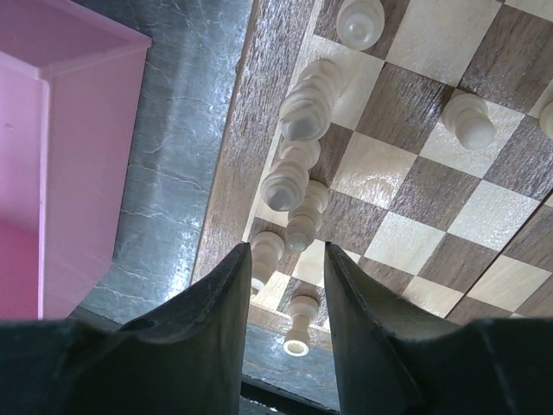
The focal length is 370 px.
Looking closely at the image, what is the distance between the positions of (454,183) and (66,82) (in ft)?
0.523

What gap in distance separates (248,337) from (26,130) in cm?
20.2

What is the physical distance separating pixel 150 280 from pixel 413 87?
0.221 meters

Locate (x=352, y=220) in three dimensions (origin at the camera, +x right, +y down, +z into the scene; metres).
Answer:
(0.038, 0.007, 0.183)

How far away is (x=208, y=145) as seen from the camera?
0.208 m

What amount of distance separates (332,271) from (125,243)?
191 mm

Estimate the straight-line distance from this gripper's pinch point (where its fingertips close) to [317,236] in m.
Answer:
0.047

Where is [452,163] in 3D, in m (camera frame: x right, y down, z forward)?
(0.076, -0.019, 0.157)

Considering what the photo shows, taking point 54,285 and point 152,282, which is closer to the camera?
point 54,285

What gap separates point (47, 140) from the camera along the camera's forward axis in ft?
0.455

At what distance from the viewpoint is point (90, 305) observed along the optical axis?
12.16 inches

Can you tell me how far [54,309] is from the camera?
0.208 metres

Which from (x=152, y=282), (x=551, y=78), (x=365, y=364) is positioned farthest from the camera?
(x=152, y=282)

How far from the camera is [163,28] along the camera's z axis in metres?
0.180

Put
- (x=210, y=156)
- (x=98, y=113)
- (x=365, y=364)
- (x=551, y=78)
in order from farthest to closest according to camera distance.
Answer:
(x=210, y=156) → (x=98, y=113) → (x=551, y=78) → (x=365, y=364)

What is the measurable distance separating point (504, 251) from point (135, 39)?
0.201 metres

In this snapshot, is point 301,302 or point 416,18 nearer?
point 416,18

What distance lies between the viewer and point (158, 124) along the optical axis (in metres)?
0.208

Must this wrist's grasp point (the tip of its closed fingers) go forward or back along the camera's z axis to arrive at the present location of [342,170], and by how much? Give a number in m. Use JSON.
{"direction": "forward", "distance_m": 0.021}

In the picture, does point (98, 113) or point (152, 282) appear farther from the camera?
point (152, 282)

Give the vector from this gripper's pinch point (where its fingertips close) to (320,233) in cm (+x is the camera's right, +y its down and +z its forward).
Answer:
(1.8, -0.4, 4.2)

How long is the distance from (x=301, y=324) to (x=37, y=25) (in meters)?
0.181

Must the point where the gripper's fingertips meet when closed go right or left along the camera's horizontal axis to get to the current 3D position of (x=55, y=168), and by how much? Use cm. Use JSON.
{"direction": "left", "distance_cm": 9.2}

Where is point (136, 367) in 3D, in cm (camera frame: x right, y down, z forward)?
(-1.7, 2.0, 4.6)

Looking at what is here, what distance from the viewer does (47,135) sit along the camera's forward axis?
13.8 centimetres

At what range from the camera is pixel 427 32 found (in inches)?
5.29

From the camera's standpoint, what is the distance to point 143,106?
0.204 metres
